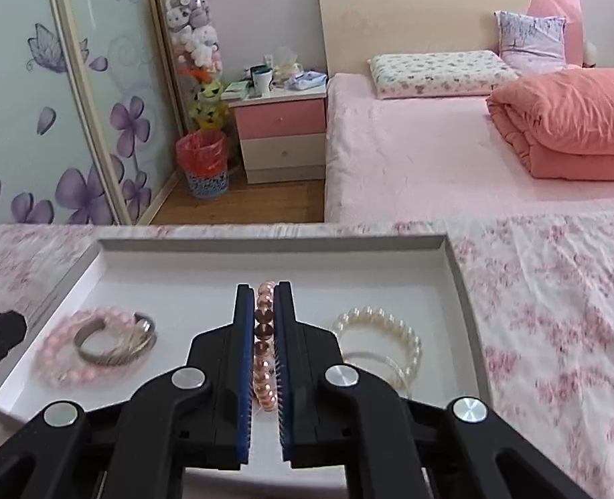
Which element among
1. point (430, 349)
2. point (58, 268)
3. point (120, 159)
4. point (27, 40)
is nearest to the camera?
point (430, 349)

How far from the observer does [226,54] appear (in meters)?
2.030

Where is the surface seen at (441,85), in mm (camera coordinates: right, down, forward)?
(579, -665, 1571)

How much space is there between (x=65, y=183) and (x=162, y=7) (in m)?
1.189

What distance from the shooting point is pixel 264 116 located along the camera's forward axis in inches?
73.83

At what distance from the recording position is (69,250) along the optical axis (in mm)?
417

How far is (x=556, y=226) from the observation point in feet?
1.206

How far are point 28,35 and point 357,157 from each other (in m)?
1.178

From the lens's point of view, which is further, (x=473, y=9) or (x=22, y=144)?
(x=473, y=9)

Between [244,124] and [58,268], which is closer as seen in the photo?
[58,268]

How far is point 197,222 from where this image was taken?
186.7 cm

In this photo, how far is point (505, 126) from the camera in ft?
4.081

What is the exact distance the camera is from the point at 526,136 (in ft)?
3.568

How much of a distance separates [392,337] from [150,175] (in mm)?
1876

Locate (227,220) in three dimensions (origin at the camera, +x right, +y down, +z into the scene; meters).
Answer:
(-0.361, -0.132, 1.854)

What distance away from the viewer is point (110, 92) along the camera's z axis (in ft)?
4.964

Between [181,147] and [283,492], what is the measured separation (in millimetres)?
1972
